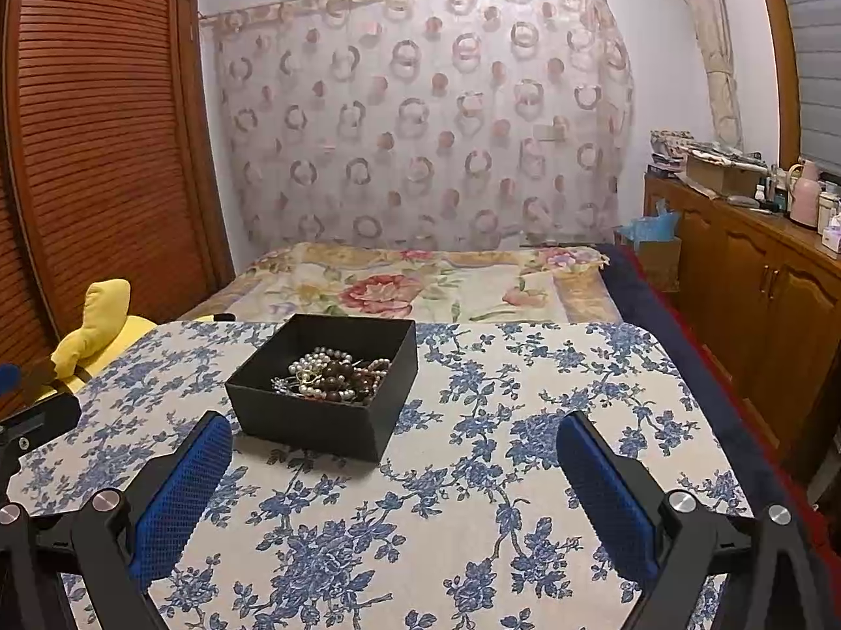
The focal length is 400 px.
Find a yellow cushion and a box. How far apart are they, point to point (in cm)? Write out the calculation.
Yellow cushion: pixel (104, 313), depth ≈ 62.0 cm
Box: pixel (354, 430), depth ≈ 27.5 cm
Gap in the image plane ≈ 52.8 cm
Depth gap = 62.0 − 27.5 = 34.5 cm
Straight-line distance = √(gap in the image plane² + depth gap²) = √(52.8² + 34.5²) = 63.1 cm
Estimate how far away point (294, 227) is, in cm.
231.5
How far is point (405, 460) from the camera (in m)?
0.288
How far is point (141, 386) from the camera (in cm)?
40.0
